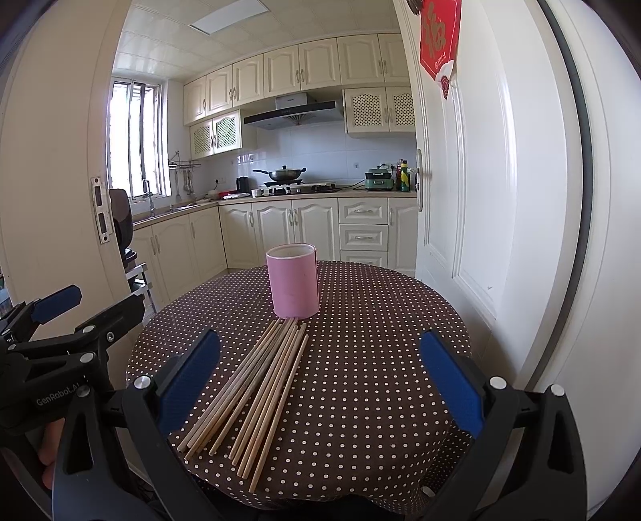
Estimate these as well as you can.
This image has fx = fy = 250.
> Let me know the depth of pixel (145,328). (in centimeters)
Pixel (145,328) sits about 36.8cm away.
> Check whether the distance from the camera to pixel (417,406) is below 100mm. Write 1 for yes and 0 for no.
0
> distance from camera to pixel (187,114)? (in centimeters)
I'd estimate 212.1cm.
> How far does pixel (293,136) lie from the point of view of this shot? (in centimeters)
It's 228.8cm away.
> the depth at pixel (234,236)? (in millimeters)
2306mm or so.
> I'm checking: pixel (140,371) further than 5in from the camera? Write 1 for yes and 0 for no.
1
